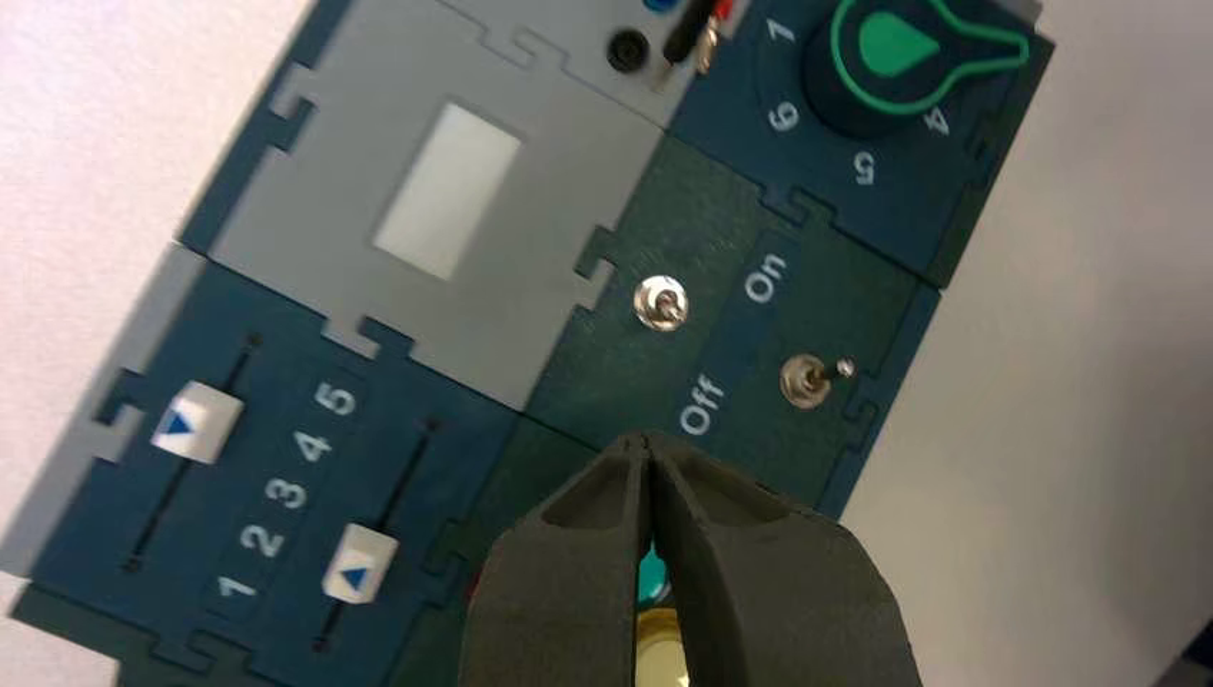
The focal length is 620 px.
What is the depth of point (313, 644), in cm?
17.7
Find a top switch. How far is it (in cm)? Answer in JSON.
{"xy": [661, 302], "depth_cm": 19.4}
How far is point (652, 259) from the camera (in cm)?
19.4
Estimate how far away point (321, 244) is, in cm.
18.0
